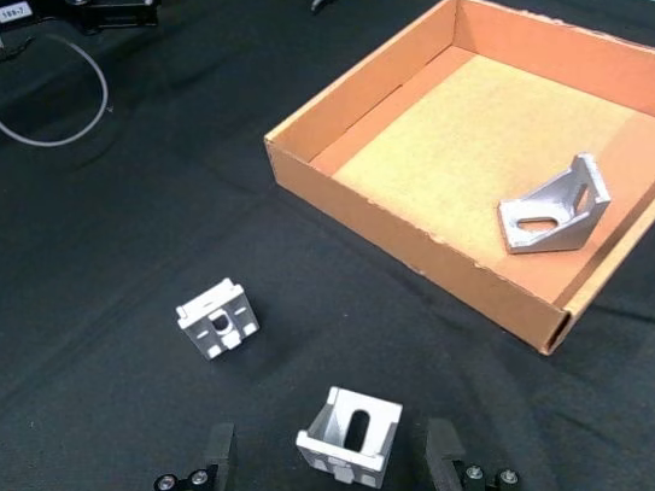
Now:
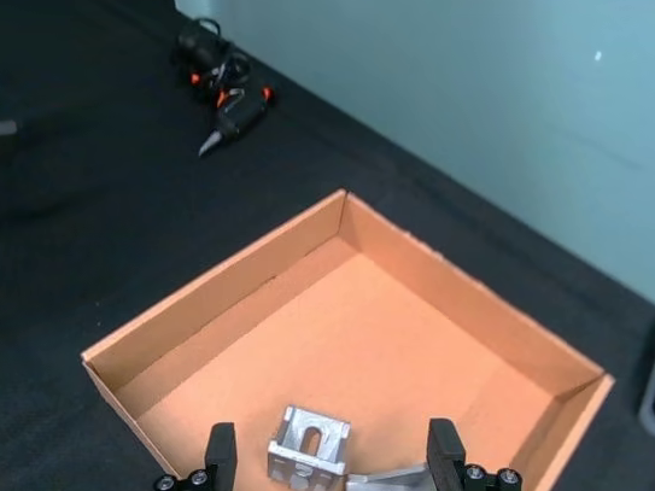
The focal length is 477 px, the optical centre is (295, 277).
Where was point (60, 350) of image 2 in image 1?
[239, 160]
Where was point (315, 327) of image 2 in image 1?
[446, 114]
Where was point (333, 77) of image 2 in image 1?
out of view
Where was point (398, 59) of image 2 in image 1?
out of view
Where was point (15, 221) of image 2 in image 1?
[176, 87]
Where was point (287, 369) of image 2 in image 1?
[428, 145]
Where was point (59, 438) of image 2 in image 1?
[254, 214]
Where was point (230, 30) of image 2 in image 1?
out of view
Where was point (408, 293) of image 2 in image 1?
[530, 77]
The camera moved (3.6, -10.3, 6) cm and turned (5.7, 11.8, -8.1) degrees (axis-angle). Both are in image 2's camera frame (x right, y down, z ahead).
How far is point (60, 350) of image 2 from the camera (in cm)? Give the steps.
In image 1: (239, 160)
Lens distortion: small
Without the rotation = (239, 160) rotated by (-5.7, -11.8, 8.1) degrees = (152, 191)
Disparity in y = 191 − 350 = -159 px
Pixels from centre = 191 − 277 = -86 px
Depth = (focal length × move down − pixels from centre × move ahead) / disparity = (477 × (-10.3) − (-86) × 6) / (-159) = (-4913.1 − (-516)) / (-159) = -4397.1 / (-159) = 27.7 cm
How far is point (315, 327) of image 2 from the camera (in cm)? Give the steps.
In image 1: (446, 114)
Lens distortion: small
Without the rotation = (446, 114) rotated by (-5.7, -11.8, 8.1) degrees = (357, 186)
Disparity in y = 186 − 327 = -141 px
Pixels from centre = 186 − 277 = -91 px
Depth = (focal length × move down − pixels from centre × move ahead) / disparity = (477 × (-10.3) − (-91) × 6) / (-141) = (-4913.1 − (-546)) / (-141) = -4367.1 / (-141) = 31.0 cm
